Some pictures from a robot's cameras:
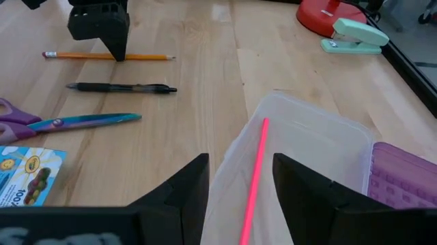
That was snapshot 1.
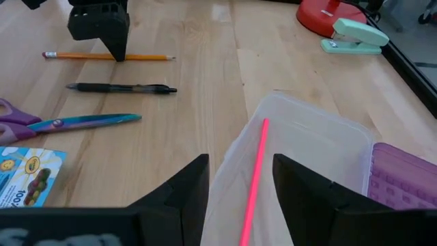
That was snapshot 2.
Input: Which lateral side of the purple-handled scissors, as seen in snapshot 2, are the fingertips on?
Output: Right.
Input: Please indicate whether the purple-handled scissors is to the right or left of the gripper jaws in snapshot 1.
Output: Left.
